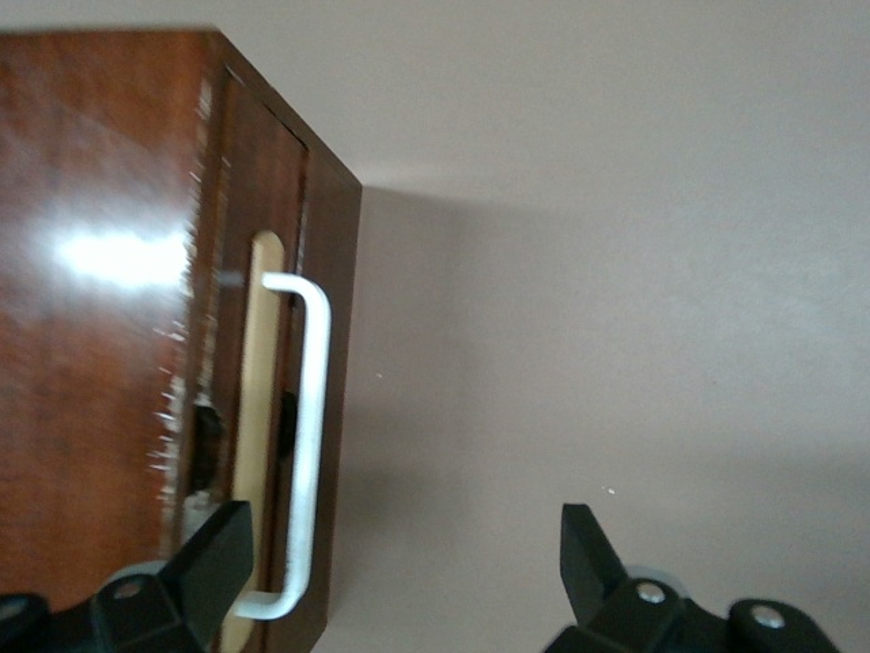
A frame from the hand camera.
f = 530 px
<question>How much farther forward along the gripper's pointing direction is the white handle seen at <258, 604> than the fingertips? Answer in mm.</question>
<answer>Approx. 78 mm</answer>
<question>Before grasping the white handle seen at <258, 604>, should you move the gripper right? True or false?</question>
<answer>False</answer>
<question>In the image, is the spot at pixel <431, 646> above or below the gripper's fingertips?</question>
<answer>Below</answer>
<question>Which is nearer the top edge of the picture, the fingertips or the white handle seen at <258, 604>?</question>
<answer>The fingertips</answer>
